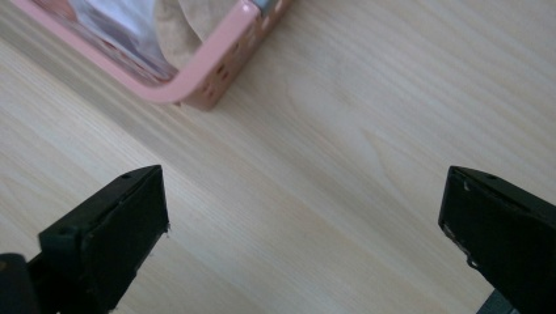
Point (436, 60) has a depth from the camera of 214mm.
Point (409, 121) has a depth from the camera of 213mm.
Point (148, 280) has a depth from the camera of 219mm.
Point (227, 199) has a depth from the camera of 218mm.
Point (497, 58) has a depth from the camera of 213mm.
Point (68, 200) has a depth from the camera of 223mm.
